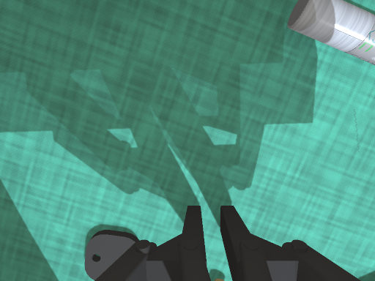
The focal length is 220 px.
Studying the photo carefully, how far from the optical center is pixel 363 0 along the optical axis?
0.09 metres

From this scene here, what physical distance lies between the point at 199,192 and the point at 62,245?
70 mm

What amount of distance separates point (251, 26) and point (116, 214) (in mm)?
102

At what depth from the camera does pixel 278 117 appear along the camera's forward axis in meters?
0.10

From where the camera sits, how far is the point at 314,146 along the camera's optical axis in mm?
98

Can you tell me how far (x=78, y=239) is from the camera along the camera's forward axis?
0.10 meters

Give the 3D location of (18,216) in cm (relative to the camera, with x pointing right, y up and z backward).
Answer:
(-7.8, -3.5, -10.0)

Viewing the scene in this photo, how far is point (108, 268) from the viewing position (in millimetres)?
60

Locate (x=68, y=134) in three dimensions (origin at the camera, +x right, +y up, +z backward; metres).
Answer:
(-0.052, 0.003, -0.095)

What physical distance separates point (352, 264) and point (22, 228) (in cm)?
16.1

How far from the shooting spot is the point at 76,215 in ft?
0.33

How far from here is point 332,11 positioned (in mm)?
76

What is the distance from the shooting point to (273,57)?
9.2 centimetres
